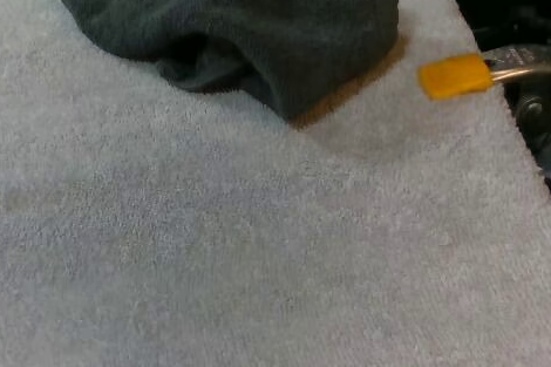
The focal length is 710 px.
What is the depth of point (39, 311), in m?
0.35
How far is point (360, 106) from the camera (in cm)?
39.6
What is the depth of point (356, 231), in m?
0.34
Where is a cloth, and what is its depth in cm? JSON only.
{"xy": [286, 41], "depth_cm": 38.2}
